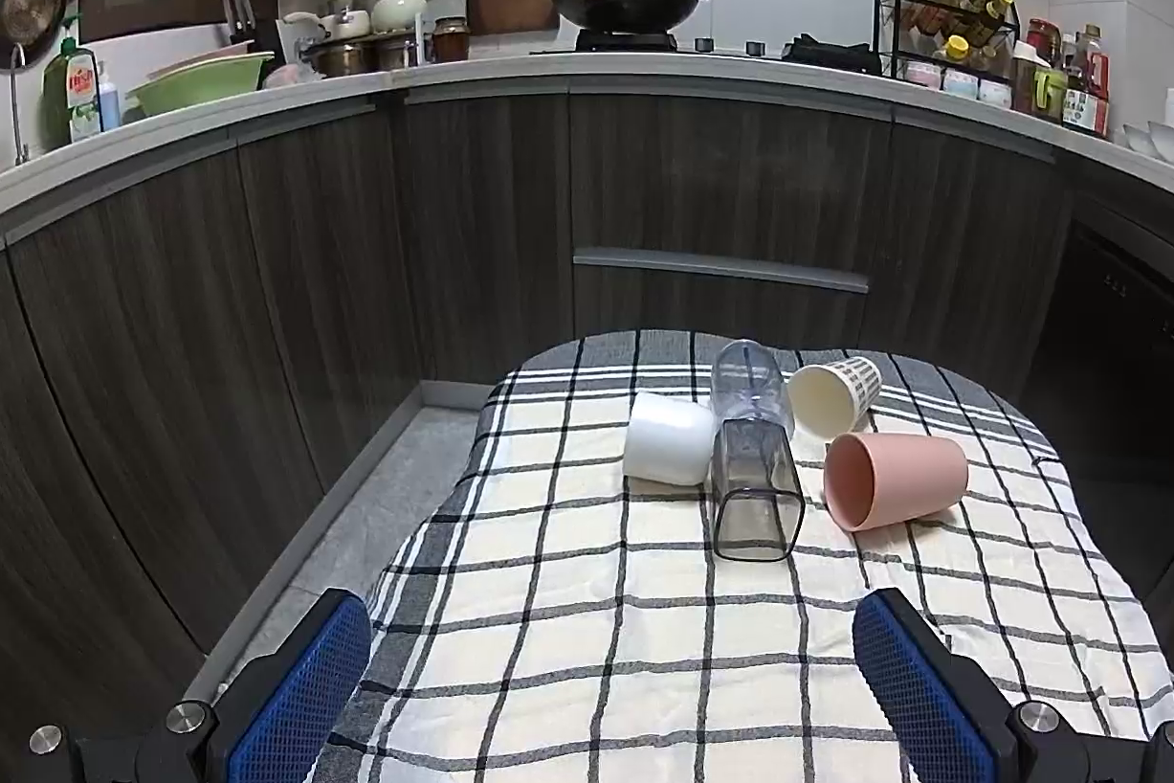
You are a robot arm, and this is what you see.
To tow the pink cup near [881, 479] further from the centre of the photo, which side of it should the rope be tied to, left or right? Right
Is this statement false or true: the white cup near [668, 444] is not to the right of the pink cup near [881, 479]? True
